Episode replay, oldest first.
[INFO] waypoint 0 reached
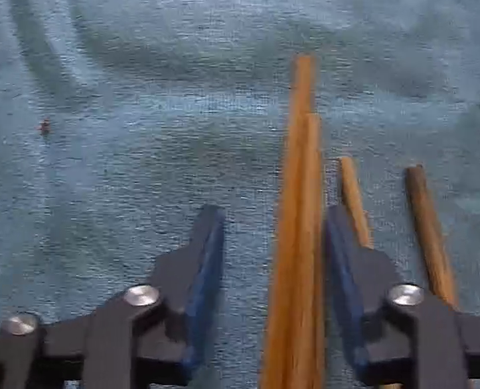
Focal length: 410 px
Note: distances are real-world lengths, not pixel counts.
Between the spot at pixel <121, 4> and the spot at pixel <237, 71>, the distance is fifty-six millimetres.
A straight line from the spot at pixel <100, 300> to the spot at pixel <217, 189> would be fifty-five millimetres long.
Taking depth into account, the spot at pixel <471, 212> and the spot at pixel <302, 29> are ninety-eight millimetres apart.
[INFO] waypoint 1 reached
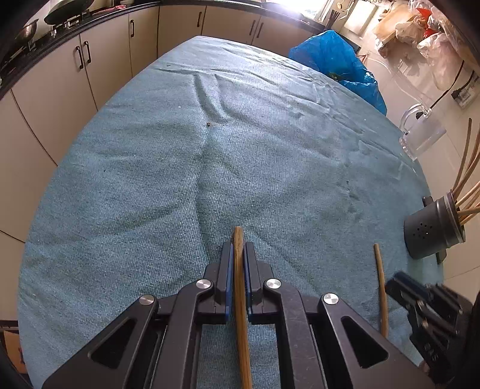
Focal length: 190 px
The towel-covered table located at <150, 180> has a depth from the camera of one hundred thirty-five millimetres.
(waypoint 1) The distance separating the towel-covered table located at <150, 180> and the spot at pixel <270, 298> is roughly one hundred twenty-one millimetres.
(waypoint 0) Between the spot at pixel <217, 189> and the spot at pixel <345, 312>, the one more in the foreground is the spot at pixel <345, 312>.
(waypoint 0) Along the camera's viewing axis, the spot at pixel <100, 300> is one hundred twenty-six millimetres out.
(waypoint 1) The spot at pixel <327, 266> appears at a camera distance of one hundred forty-two millimetres.
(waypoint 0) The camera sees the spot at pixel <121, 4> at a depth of one hundred forty-four millimetres.
